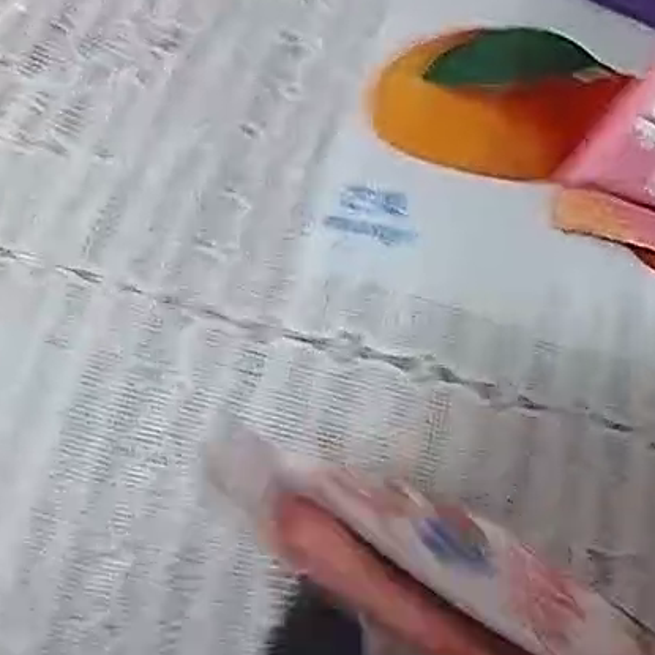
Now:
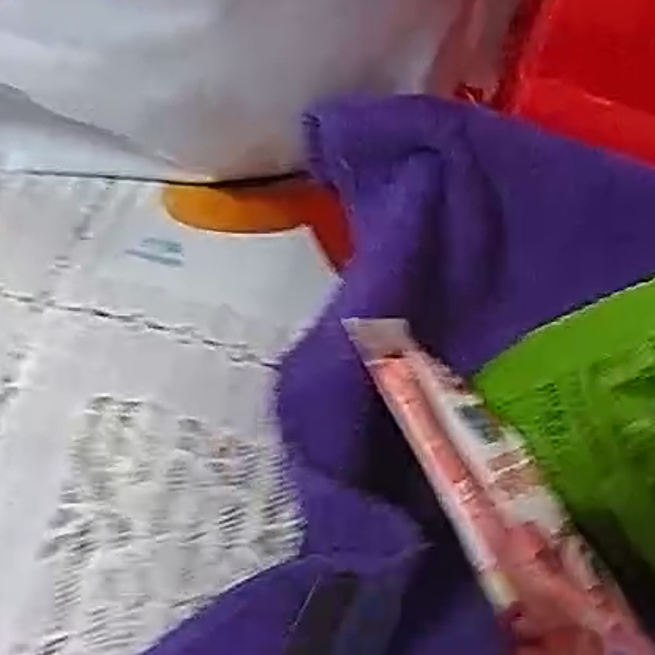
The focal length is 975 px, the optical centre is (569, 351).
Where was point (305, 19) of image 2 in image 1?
out of view
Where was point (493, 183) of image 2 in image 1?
out of view
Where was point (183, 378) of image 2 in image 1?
out of view
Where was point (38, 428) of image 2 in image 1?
out of view
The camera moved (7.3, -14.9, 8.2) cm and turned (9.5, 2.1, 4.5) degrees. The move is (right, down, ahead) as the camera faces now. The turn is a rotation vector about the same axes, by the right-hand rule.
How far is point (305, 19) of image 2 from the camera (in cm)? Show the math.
Same point in image 1: out of view, so can't triangulate
Depth by eye ≈ 22.3 cm
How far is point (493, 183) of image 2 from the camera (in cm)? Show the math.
Same point in image 1: out of view, so can't triangulate
Depth by eye ≈ 26.4 cm
